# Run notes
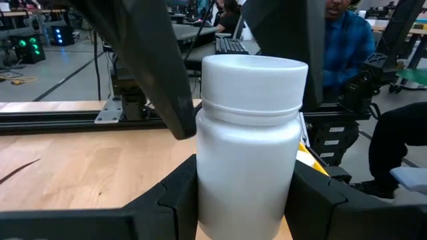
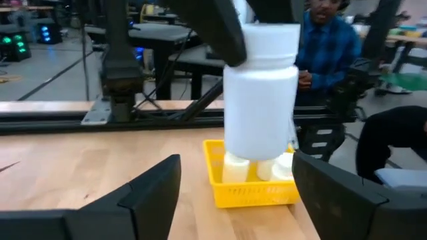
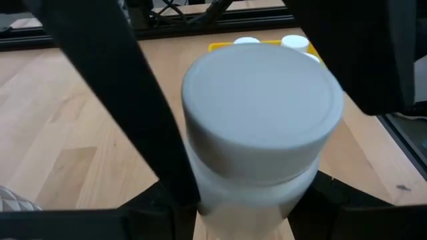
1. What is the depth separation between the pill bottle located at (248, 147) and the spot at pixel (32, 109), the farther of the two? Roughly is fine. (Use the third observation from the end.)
Seen from the camera, the spot at pixel (32, 109) lies further off than the pill bottle located at (248, 147) by about 48 cm.
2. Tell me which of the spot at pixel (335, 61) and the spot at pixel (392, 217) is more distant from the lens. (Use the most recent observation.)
Comparing the spot at pixel (392, 217) and the spot at pixel (335, 61), the more distant object is the spot at pixel (335, 61).
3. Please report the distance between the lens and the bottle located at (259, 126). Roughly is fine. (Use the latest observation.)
The bottle located at (259, 126) has a depth from the camera of 4 cm.
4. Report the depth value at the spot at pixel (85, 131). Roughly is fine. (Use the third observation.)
Seen from the camera, the spot at pixel (85, 131) lies at a depth of 30 cm.
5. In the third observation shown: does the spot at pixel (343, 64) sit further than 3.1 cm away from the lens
yes
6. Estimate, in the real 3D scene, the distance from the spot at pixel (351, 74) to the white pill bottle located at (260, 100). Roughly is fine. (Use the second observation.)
From the spot at pixel (351, 74) to the white pill bottle located at (260, 100) it is 63 cm.
